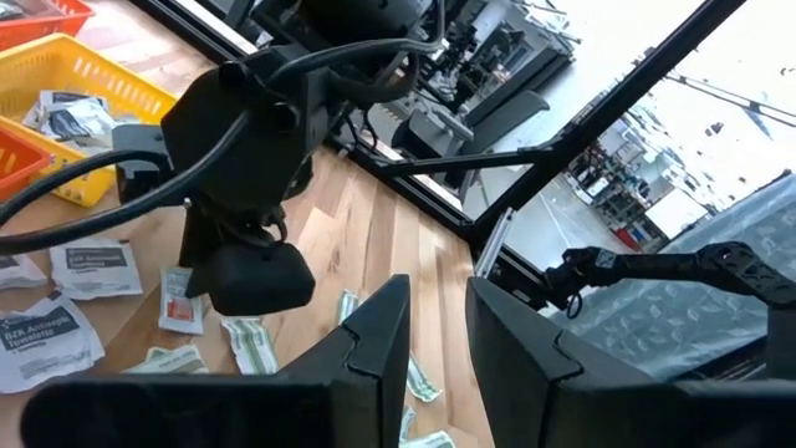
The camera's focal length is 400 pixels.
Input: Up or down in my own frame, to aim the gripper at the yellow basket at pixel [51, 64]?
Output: up
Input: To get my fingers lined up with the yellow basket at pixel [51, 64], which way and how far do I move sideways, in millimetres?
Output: 327 millimetres to the left
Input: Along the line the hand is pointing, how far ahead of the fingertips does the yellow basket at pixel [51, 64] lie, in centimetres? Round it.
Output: 29 centimetres
